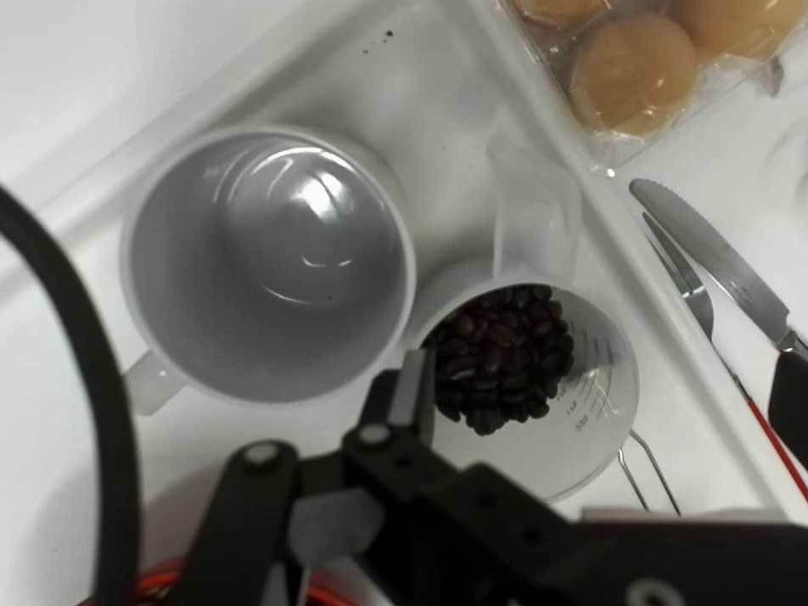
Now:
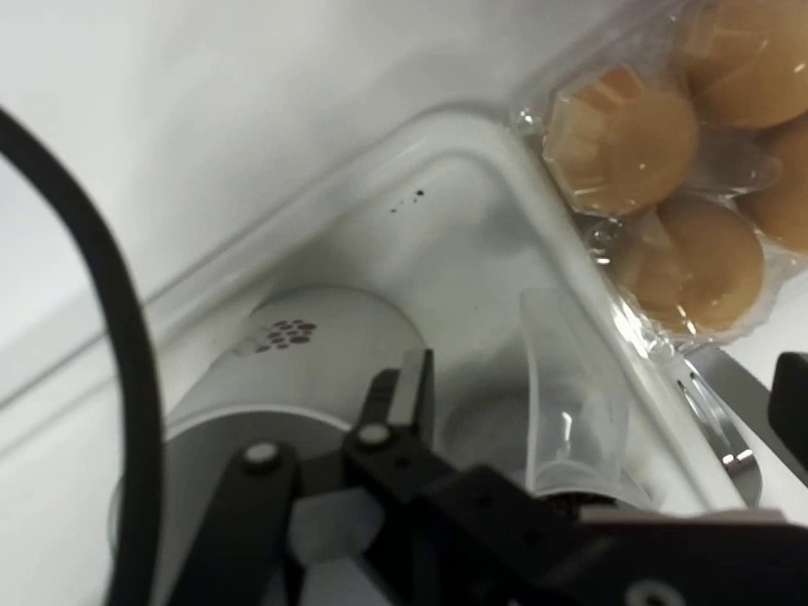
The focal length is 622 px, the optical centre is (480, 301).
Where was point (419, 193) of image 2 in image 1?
[389, 33]
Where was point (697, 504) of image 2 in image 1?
[656, 342]
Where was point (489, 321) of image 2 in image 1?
[458, 162]
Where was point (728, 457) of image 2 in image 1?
[686, 294]
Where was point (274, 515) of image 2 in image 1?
on the gripper
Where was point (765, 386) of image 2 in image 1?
[711, 225]
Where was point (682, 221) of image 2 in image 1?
[624, 20]
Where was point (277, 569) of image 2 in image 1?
on the gripper
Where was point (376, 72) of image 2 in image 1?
out of view
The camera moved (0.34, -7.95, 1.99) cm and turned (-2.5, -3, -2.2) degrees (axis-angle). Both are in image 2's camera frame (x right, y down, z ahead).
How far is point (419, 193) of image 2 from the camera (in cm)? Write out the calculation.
Same point in image 1: (389, 33)
Lens distortion: small
With the camera's turn undone = (389, 33) rotated by (2.5, 3, 2.2) degrees = (432, -1)
Disparity in y = -1 - 193 = -194 px
Pixels from centre = -1 - 301 = -302 px
Depth = (focal length × move down - pixels from centre × move ahead) / disparity = (622 × (-7.95) - (-302) × 1.99) / (-194) = (-4944.9 - (-600.98)) / (-194) = -4343.92 / (-194) = 22.4 cm
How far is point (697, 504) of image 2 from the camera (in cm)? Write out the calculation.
Same point in image 1: (656, 342)
Lens distortion: small
With the camera's turn undone = (656, 342) rotated by (2.5, 3, 2.2) degrees = (690, 323)
Disparity in y = 323 - 504 = -181 px
Pixels from centre = 323 - 301 = 22 px
Depth = (focal length × move down - pixels from centre × move ahead) / disparity = (622 × (-7.95) - 22 × 1.99) / (-181) = (-4944.9 - 43.78) / (-181) = -4988.68 / (-181) = 27.6 cm
